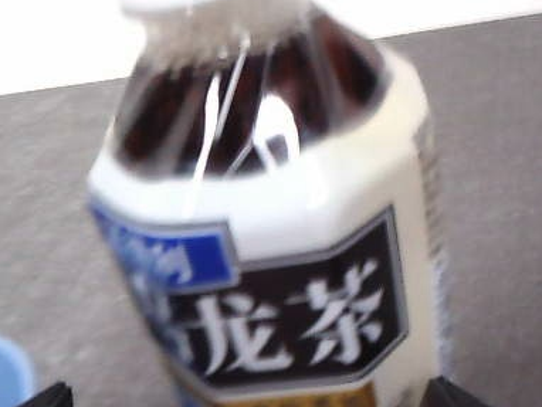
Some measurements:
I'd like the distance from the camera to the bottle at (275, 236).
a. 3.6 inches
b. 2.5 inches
a
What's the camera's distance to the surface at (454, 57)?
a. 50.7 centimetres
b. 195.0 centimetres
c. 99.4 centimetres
a
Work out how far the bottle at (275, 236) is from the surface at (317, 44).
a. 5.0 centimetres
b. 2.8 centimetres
b
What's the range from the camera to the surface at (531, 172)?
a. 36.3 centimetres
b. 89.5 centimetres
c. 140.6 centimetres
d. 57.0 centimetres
a
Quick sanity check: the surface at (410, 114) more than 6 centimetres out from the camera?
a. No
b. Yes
b
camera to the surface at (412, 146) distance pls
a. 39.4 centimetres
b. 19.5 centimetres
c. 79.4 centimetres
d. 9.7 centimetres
d
